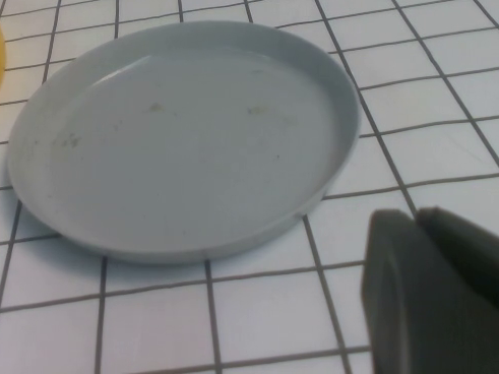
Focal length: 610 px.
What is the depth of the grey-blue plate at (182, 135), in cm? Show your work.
True size ≈ 19.1 cm
Edges: (9, 142), (355, 142)
Apparent size = 355 - 9 = 346 px
Distance from the camera = focal length × true size / apparent size = 610 × 19.1 / 346 = 33.7 cm
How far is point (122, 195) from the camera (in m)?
0.328
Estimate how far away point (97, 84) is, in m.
0.408
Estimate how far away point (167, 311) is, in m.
0.273
